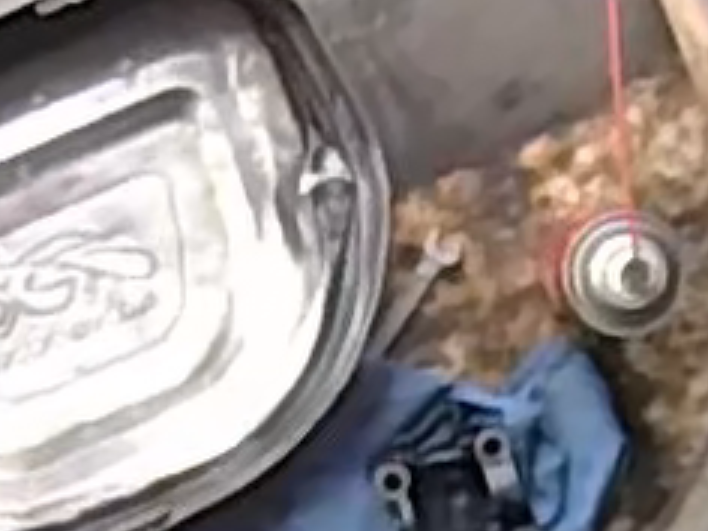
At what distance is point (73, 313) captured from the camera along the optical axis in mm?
1101

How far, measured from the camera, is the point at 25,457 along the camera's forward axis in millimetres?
1064

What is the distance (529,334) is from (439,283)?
2.22 inches

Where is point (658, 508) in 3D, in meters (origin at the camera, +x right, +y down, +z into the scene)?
(0.167, 0.134, 1.108)

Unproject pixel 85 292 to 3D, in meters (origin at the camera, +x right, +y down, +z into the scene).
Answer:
(-0.147, 0.015, 1.098)

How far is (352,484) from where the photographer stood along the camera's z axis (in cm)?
108.8

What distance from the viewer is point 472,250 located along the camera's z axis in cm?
110.4

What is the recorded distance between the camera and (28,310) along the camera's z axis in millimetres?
1101

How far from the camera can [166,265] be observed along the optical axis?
1091mm

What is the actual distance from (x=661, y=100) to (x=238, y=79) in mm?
228

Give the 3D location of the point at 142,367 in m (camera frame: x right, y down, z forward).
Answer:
(-0.115, 0.056, 1.092)

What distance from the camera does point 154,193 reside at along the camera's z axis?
1.090 meters

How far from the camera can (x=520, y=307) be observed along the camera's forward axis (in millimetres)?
1102

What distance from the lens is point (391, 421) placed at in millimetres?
1092

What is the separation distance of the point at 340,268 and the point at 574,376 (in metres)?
0.144

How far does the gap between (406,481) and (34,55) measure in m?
0.306
